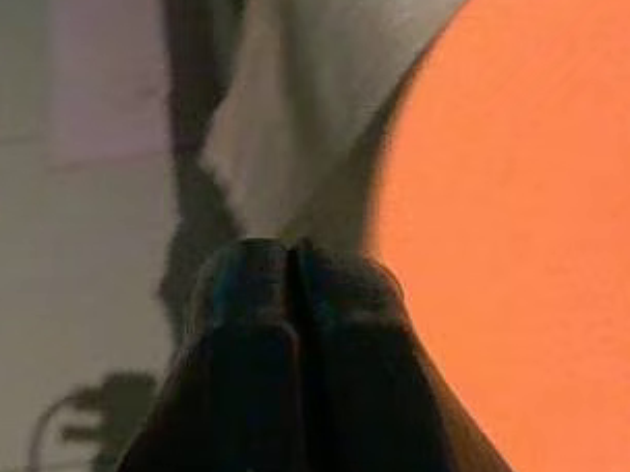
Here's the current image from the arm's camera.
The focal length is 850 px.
[request] Tell me the distance from the viewpoint to the spot at 307,67. [cm]
[reply] 25.0
[request] Tell me the distance from the viewpoint to the spot at 539,272. [cm]
[reply] 15.0
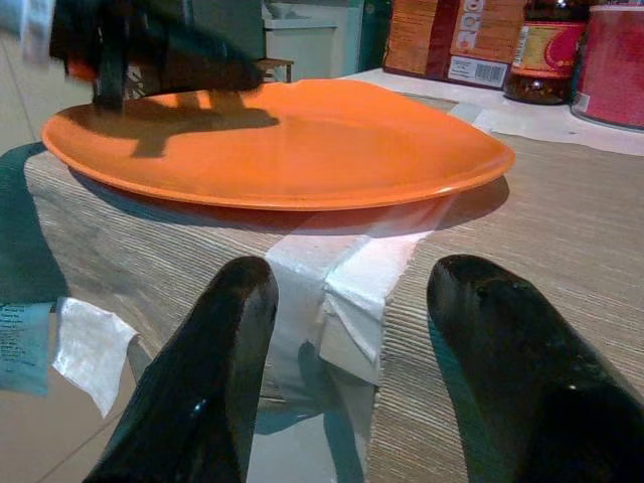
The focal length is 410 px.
[request] Tell me the distance from the viewpoint to the spot at 297,100. [cm]
[reply] 31.2
[request] Tell me the distance from the viewpoint to the spot at 539,198. [cm]
[reply] 18.9
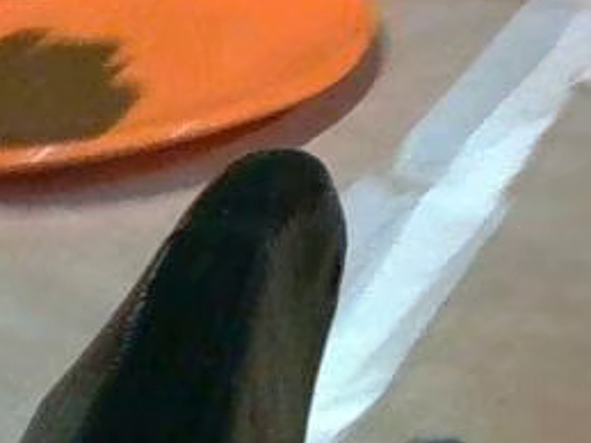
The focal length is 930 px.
[request] Tell me the distance from the viewpoint to the spot at 562,247. [cm]
[reply] 22.0
[request] Tell me the distance from the viewpoint to the spot at 293,135. [cm]
[reply] 28.4
